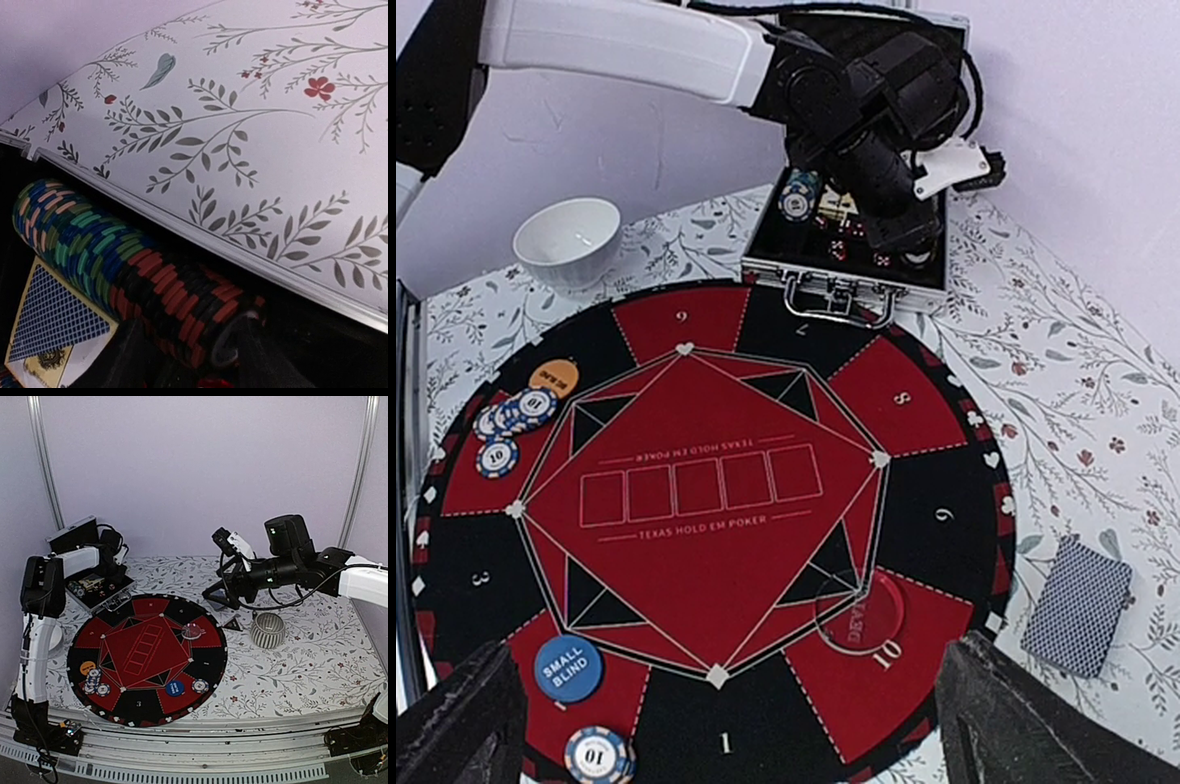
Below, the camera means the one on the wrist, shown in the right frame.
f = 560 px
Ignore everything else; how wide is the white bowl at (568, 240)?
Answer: Maybe 11.2 cm.
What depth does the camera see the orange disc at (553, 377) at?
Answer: 49.6 cm, roughly.
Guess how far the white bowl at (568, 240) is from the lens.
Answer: That's 58.2 cm.
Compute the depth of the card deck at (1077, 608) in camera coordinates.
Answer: Its depth is about 30.3 cm.
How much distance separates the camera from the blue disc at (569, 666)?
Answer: Approximately 33.2 cm.
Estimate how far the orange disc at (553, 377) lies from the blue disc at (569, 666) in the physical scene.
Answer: Estimated: 26.1 cm.
